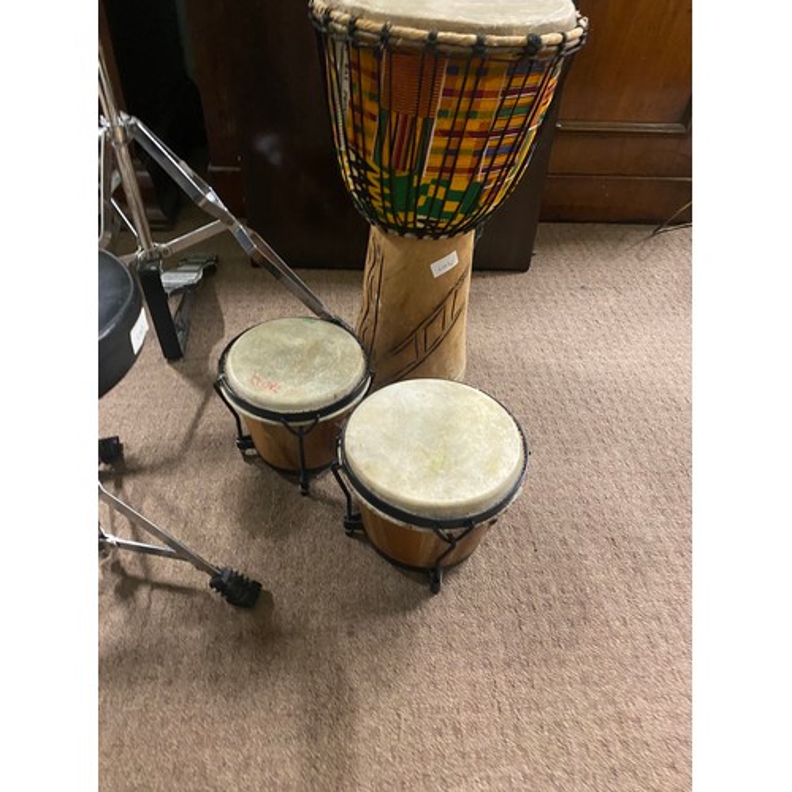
For my lab report, what is the width of the animal skin drum head located at (434, 449)? [mm] Number only.
200
What distance is the animal skin drum head located at (434, 449) from the camera at? [mm] Number only.
867
From where this photo was taken, how far away is the wooden bongo shell located at (418, 540)? [mm] Number only.
904
Looking at the picture, what's the actual width of the black rubber foot located at (236, 588)? [mm] Number only.
35
Measure the straight-line distance from the bongo drum pair located at (374, 439) to the wooden bongo shell located at (418, 540). [mm] Number only.
129
What is the distance between the camera and the bongo drum pair located at (374, 439)? [mm] Number only.
877
